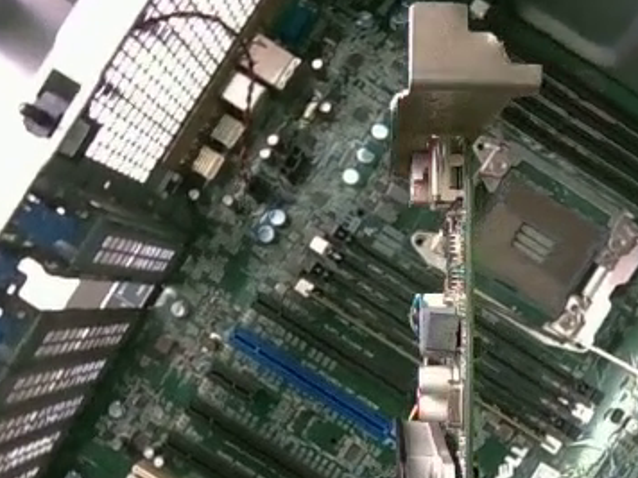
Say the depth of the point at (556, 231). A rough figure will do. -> Approx. 33 cm.
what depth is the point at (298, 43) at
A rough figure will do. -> Approx. 35 cm.
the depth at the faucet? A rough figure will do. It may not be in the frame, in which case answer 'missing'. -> missing
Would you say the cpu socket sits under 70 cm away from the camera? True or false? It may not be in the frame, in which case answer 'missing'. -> True.
